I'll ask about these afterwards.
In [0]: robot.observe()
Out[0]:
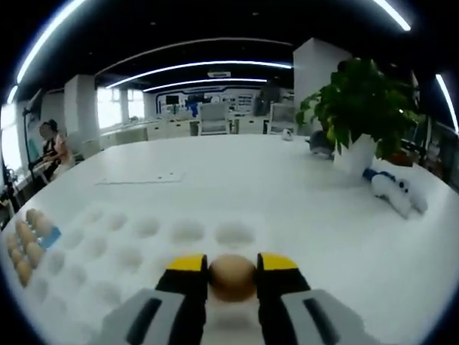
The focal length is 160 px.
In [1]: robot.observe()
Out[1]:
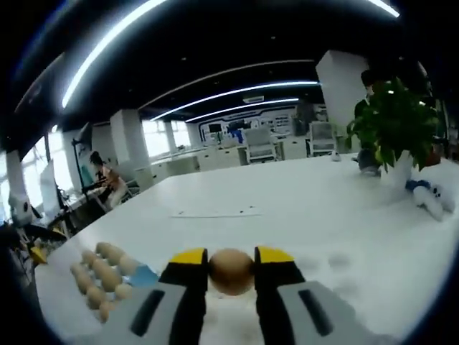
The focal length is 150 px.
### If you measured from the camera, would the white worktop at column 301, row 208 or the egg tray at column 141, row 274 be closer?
the egg tray

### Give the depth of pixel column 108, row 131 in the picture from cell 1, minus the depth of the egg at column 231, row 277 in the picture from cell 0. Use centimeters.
340.0 centimeters

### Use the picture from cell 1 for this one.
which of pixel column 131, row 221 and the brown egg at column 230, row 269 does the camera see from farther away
pixel column 131, row 221

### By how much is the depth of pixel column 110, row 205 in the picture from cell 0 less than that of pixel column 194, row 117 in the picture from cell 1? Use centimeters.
534.5 centimeters

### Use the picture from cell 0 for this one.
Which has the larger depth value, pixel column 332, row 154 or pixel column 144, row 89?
pixel column 144, row 89

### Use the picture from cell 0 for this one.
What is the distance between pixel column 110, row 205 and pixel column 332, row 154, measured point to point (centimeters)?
68.3 centimeters

